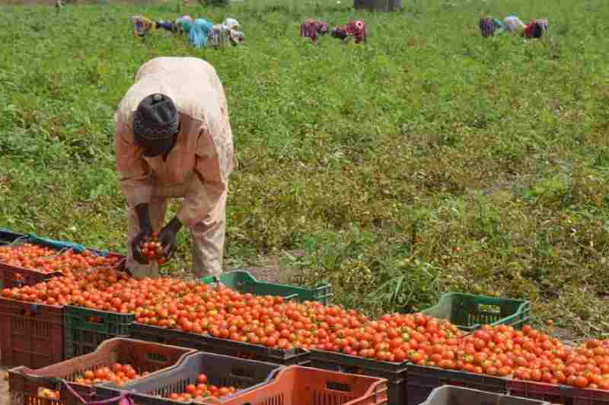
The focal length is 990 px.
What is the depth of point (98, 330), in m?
5.395
